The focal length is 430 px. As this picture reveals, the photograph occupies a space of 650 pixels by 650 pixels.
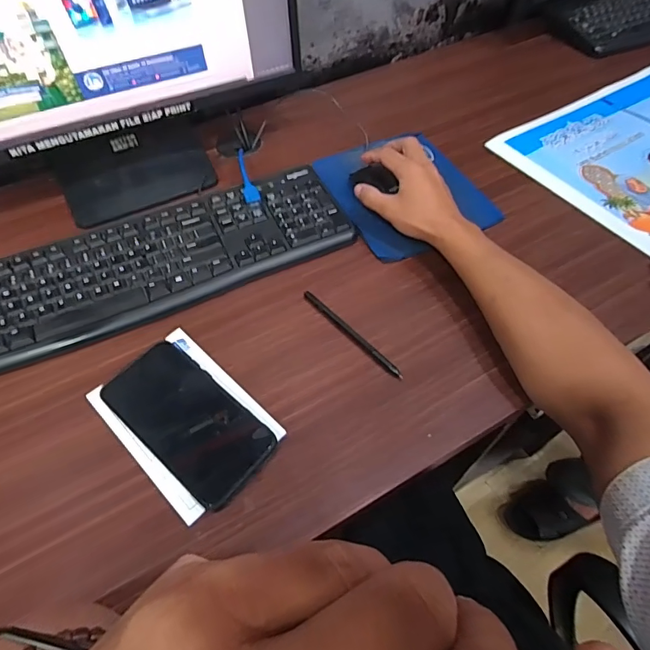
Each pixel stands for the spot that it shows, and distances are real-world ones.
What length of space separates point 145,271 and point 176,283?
42 mm

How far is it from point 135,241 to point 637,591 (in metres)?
0.538

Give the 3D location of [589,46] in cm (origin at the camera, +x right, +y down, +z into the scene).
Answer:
(45.9, -48.4, 75.5)

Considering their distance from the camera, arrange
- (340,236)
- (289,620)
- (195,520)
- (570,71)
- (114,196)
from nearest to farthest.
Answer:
(289,620) → (195,520) → (340,236) → (114,196) → (570,71)

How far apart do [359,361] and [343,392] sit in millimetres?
37

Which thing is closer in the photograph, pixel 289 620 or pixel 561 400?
pixel 289 620

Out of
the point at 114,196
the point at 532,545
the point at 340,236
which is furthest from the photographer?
the point at 532,545

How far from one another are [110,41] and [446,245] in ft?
1.387

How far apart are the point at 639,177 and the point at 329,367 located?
0.495m

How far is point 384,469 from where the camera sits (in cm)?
37.2

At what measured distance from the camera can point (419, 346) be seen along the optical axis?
441 millimetres

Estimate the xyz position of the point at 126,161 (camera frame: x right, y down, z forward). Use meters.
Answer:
(-0.276, -0.227, 0.604)

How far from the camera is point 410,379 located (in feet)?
1.372

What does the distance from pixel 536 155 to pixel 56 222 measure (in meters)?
0.657

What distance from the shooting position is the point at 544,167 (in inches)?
23.04

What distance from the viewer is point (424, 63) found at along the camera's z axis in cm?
73.0

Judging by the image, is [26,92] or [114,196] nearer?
[26,92]

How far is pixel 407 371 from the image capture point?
423 millimetres

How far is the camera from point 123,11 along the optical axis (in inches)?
17.95

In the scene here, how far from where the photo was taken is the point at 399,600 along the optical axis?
0.278 feet

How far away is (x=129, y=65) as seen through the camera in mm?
494

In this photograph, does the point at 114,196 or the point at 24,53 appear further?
the point at 114,196

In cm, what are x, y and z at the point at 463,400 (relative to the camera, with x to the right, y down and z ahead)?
(13.0, 7.1, 40.9)
